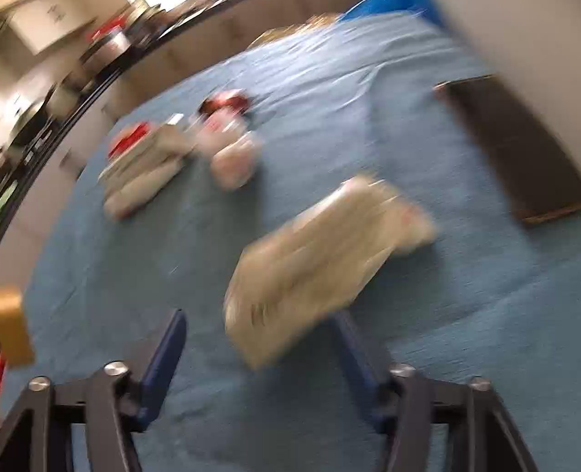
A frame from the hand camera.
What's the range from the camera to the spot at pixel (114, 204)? 260 mm.
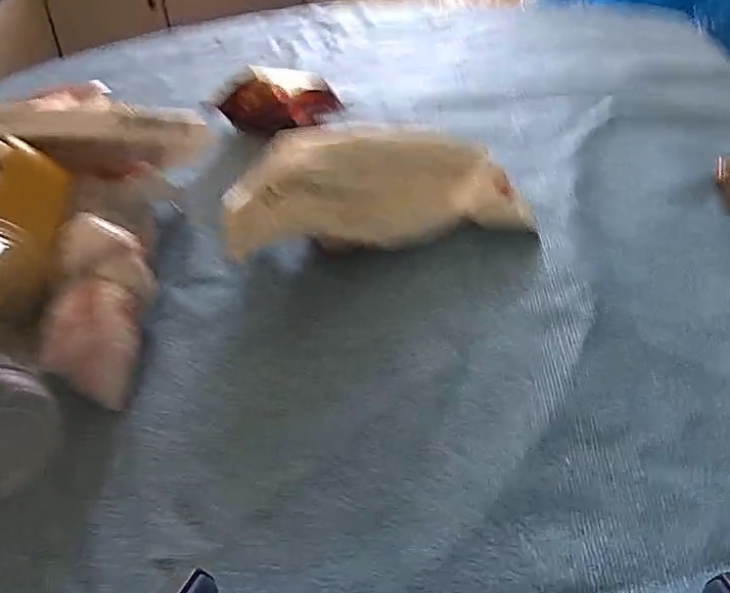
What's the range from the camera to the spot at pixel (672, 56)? 423 mm.
